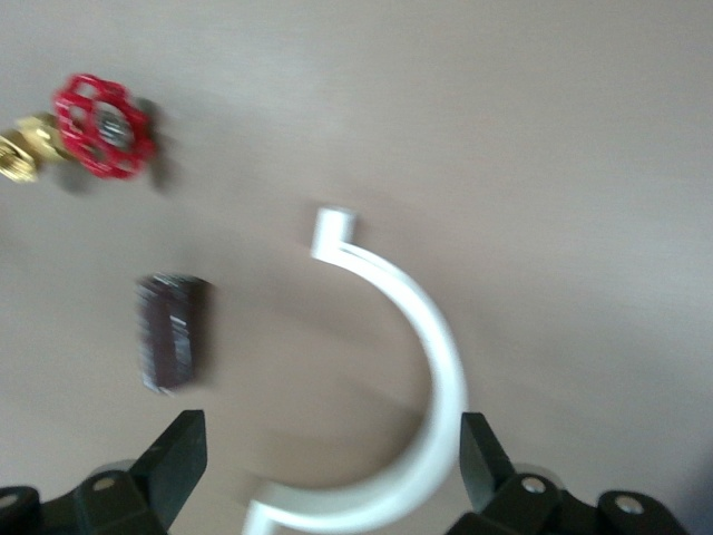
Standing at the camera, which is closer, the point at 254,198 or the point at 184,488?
the point at 184,488

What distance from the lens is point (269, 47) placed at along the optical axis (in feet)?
0.746

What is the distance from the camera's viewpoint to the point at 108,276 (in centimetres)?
26.4

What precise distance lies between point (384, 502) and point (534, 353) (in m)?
0.115

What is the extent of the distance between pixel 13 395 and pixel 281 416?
0.188 metres

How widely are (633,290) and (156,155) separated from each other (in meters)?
0.271

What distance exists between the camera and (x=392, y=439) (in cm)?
25.7

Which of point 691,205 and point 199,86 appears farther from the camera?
point 199,86

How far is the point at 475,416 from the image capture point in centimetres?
14.4

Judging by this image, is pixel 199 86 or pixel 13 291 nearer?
pixel 199 86

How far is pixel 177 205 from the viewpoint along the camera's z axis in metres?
0.250

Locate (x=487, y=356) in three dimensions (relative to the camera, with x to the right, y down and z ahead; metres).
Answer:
(0.071, 0.047, 0.240)

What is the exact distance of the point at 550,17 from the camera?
0.679 ft

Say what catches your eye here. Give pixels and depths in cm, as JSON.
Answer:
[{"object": "tabletop", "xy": [556, 134], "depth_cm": 21.5}, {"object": "dark ribbed cylinder", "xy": [169, 332], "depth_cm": 24.3}]

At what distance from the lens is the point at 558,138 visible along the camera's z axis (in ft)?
0.707

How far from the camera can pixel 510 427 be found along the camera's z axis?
9.67 inches

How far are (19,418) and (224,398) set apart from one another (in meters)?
0.152

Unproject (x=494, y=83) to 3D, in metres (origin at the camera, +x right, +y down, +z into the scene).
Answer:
(0.067, -0.095, 0.215)
